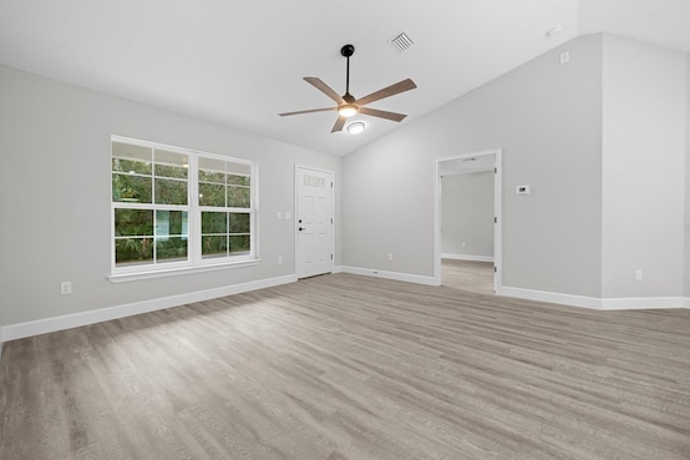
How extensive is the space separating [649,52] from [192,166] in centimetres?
617

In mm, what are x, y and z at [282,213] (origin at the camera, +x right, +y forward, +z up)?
(-1169, 5318, 296)

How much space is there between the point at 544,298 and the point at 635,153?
2.16 meters

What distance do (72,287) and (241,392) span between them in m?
2.48

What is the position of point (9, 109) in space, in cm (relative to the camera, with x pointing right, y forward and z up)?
(-316, 261, 114)

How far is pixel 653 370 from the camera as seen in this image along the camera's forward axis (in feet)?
7.63

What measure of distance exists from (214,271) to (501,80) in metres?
5.17

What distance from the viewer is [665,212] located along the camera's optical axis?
4001mm

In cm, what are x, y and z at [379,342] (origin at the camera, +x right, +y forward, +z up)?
(30, 276, -104)

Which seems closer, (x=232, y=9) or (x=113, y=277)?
(x=232, y=9)

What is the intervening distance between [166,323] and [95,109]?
2503 millimetres

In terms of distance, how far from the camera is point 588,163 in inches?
157

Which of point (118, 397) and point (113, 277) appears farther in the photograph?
point (113, 277)

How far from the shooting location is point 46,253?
2.81m

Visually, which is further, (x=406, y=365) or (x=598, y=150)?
(x=598, y=150)

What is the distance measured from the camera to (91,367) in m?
2.19

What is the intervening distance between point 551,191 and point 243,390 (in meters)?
4.50

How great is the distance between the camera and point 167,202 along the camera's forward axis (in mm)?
3801

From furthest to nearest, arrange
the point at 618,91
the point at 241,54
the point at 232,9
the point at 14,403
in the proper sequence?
the point at 618,91, the point at 241,54, the point at 232,9, the point at 14,403

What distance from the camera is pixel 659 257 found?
13.1 feet

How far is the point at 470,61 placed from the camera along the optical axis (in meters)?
4.11

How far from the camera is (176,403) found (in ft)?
5.85

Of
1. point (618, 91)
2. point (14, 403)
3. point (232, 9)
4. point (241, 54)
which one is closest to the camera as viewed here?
point (14, 403)
